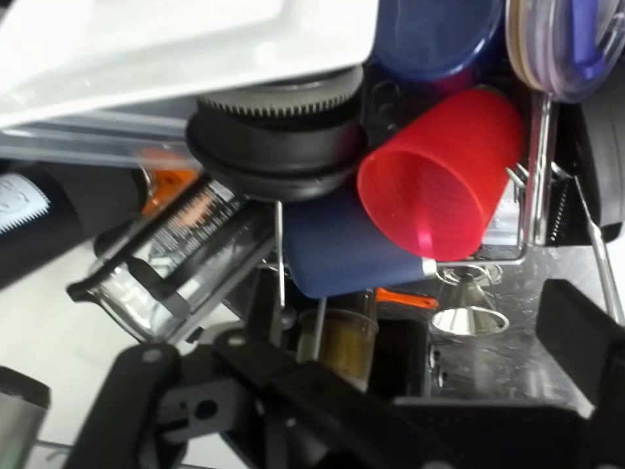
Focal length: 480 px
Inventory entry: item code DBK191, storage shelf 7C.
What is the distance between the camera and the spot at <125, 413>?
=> 0.089 metres
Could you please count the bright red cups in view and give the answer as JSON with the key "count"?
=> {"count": 1}
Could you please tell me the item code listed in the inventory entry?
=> DBK191
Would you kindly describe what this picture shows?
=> A gripper is positioned over a crowded jumble of kitchenware and household items, including a red cup, dark blue items, black containers, a small metal funnel and a white tray-like object.
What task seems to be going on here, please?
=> Reaching into a cluttered pile of household items
